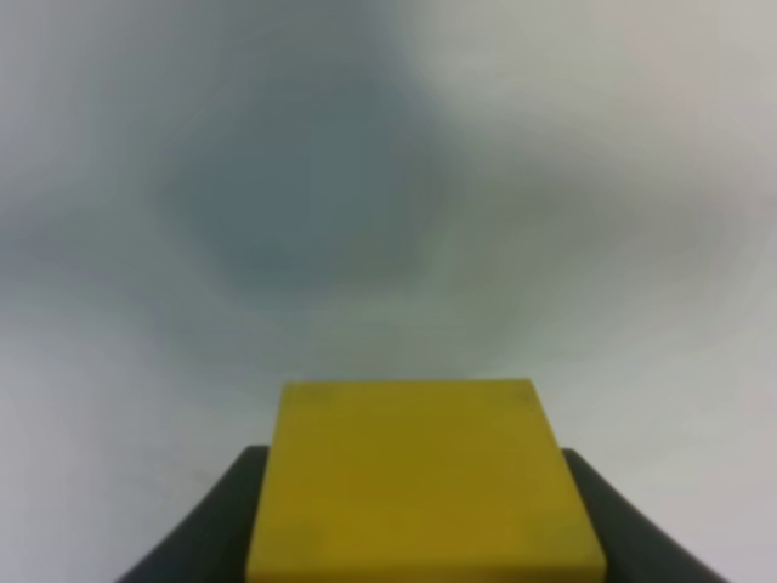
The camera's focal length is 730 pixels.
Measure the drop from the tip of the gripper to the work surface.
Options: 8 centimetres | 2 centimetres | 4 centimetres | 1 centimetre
4 centimetres
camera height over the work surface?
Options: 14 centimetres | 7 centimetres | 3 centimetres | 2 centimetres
14 centimetres
